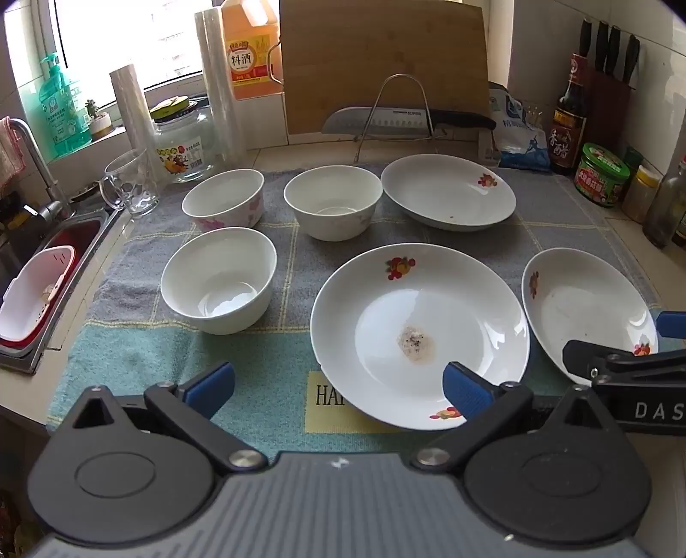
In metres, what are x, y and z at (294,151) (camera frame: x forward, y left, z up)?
(0.560, 0.081, 0.255)

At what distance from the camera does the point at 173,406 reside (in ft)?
0.252

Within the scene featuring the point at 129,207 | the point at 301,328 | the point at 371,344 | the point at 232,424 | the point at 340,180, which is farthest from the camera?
the point at 129,207

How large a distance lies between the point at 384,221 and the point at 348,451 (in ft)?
0.899

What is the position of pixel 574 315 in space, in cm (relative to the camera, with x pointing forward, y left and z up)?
(27.0, -24.9, -2.9)

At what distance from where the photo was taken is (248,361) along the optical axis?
0.890 ft

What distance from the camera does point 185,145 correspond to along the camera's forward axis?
461 millimetres

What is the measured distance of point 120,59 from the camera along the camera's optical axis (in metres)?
0.498

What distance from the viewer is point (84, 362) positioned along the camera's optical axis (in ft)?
0.876

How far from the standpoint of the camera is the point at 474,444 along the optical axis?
0.062 meters

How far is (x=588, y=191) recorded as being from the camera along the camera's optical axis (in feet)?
1.385

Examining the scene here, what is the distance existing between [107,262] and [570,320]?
1.969ft

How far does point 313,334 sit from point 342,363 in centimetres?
3.2

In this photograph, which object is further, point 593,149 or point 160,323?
point 593,149

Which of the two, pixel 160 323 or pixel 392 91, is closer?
pixel 160 323

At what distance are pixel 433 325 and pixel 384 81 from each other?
38.6cm

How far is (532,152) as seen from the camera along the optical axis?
0.460 meters
